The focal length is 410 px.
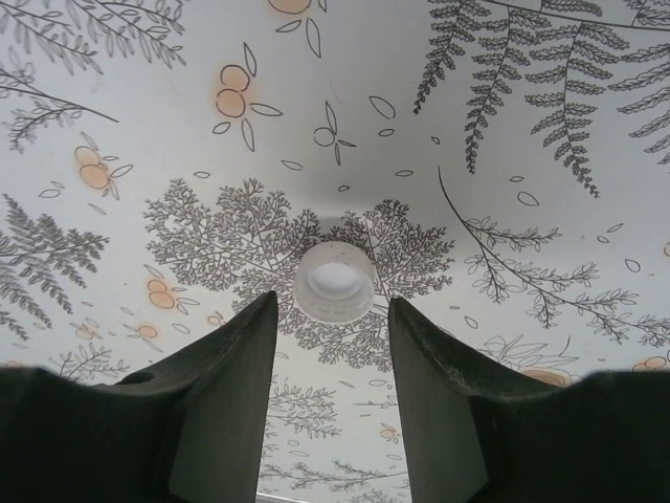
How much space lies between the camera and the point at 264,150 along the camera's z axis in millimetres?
139

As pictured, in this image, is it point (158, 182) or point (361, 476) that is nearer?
point (158, 182)

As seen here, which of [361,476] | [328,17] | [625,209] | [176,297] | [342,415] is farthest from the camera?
[361,476]

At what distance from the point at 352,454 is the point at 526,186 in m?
0.182

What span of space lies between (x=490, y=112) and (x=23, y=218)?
17.9 centimetres

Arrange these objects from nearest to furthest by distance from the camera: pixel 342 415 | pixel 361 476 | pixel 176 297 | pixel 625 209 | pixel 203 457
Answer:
pixel 203 457
pixel 625 209
pixel 176 297
pixel 342 415
pixel 361 476

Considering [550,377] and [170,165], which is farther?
[550,377]

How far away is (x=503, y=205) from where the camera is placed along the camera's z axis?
143 mm

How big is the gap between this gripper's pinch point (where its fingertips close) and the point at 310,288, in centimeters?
1.5

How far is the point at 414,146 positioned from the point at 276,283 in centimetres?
7.9

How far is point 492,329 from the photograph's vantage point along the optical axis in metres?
0.176

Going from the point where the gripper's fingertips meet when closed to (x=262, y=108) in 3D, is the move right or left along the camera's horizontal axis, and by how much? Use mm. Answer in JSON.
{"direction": "left", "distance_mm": 22}

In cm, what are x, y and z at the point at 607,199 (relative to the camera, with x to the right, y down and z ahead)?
(9.2, -1.7, 13.9)

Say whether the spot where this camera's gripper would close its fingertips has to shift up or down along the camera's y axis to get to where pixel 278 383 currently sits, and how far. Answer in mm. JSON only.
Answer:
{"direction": "down", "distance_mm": 48}

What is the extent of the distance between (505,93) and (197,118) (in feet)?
0.319

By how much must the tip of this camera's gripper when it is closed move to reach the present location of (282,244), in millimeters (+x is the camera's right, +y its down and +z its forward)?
(-20, -21, 11)

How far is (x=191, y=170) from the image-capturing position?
14.6cm

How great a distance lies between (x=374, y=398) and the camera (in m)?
0.209

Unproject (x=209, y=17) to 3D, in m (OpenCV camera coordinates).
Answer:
(-0.037, -0.067, 0.118)

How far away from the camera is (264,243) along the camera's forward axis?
0.161m

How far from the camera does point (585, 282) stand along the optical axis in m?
0.158

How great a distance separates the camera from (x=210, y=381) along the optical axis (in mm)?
71

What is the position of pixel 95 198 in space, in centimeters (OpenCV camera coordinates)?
(-9.2, -1.9, 15.5)

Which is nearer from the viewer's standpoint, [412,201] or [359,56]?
[359,56]

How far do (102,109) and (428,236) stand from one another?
0.121m

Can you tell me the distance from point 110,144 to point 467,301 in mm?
147

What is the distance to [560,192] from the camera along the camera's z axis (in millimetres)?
139
